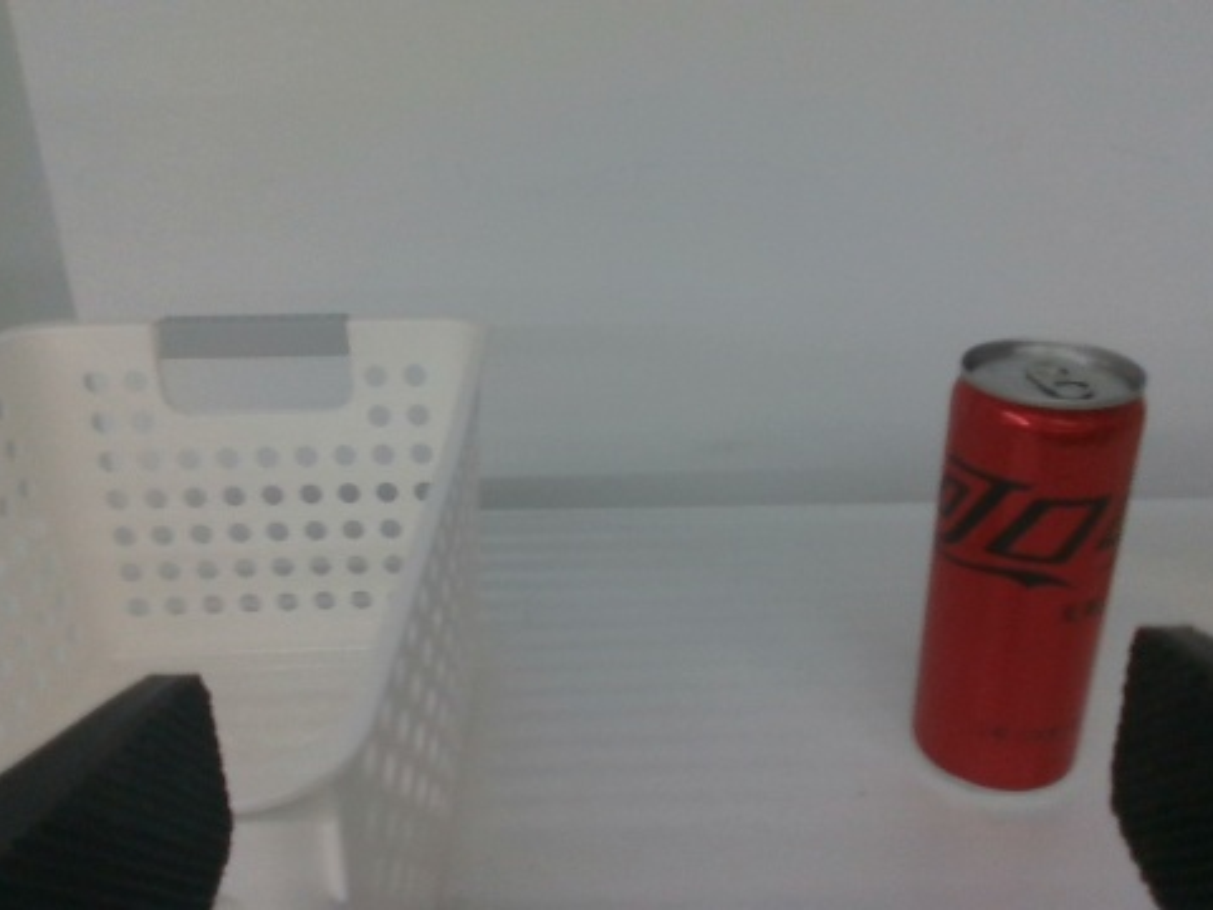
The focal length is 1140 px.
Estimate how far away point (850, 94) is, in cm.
54.9
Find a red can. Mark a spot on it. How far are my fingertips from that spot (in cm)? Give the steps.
Where the fingertips would meet: pixel (668, 735), depth ~ 11.9 cm
Red can: pixel (1044, 418), depth ~ 32.9 cm
Ahead = object depth - fingertip depth = 32.9 - 11.9 = 21.0 cm
Right of the fingertips ~ 11.5 cm
Down from the fingertips ~ -4.1 cm
Total distance = sqrt(ahead**2 + right**2 + down**2) = sqrt(21.0**2 + 11.5**2 + (-4.1)**2) = 24.3 cm
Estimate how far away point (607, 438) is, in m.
0.636
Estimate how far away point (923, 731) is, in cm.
40.5
